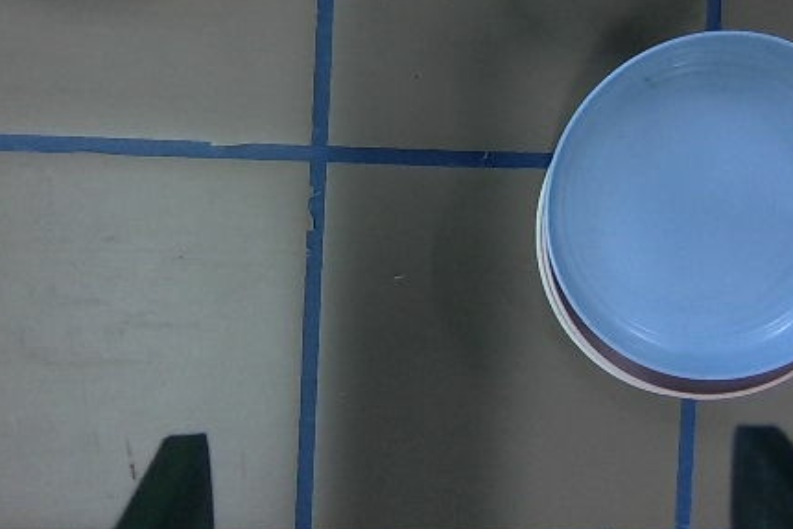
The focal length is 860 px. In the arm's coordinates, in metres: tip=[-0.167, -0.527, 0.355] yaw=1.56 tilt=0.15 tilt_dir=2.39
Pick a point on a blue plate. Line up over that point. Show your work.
Blue plate: pixel (723, 168)
Going straight down, the gripper lands at: (363, 238)
Offset right in the image ≈ 0.225 m
Offset up in the image ≈ 0.037 m
Image right, in the arm's axes = (cos(yaw), sin(yaw)) = (cos(1.56), sin(1.56)) = (0.011, 1.000)
Image up, in the arm's axes = (-sin(yaw), cos(yaw)) = (-1.000, 0.011)
Move = offset right * image right + offset up * image up = 0.225 * (0.011, 1.000) + 0.037 * (-1.000, 0.011) = (-0.035, 0.225) m
New position = tip + move = (-0.167, -0.527) + (-0.035, 0.225) = (-0.202, -0.302) m
Distance to move = sqrt((-0.035)^2 + 0.225^2) = 0.228 m
Lined up already (within 0.02 m)? 0.228 >= 0.02, so no
